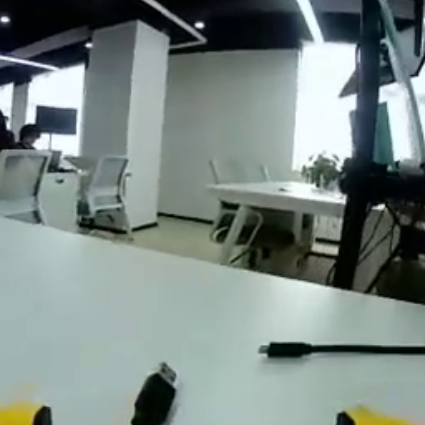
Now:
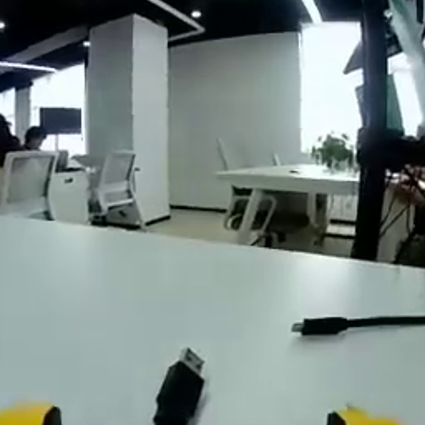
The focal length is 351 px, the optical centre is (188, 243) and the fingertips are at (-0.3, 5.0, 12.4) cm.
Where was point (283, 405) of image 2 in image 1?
[246, 418]
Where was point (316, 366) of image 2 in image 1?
[280, 386]
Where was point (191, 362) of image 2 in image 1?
[166, 374]
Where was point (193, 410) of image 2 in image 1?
[165, 417]
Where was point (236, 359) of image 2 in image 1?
[208, 373]
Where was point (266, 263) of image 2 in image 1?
[242, 285]
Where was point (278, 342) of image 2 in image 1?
[246, 362]
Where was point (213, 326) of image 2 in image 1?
[188, 341]
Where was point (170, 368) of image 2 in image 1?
[147, 378]
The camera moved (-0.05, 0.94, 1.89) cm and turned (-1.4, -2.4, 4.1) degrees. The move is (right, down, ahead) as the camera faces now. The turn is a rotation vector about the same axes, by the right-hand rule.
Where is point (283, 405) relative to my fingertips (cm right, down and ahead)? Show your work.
Match in image 1: (246, 418)
Lens distortion: too large to triangulate
Depth by eye ≈ 14.3 cm
Right of the camera ≈ 4.3 cm
Down from the camera ≈ 7.4 cm
From the fingertips = (right, down, depth) − fingertips = (4.3, 7.4, 14.3) − (-0.3, 5.0, 12.4) = (4.6, 2.4, 1.9) cm
Between the fingers? no
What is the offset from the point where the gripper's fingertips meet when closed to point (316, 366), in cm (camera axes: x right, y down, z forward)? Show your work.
Match in image 1: (280, 386)
Lens distortion: too large to triangulate
Depth by eye ≈ 17.1 cm
Right of the camera ≈ 6.9 cm
Down from the camera ≈ 6.6 cm
From the fingertips = (right, down, depth) − fingertips = (6.9, 6.6, 17.1) − (-0.3, 5.0, 12.4) = (7.2, 1.6, 4.7) cm
Between the fingers? no
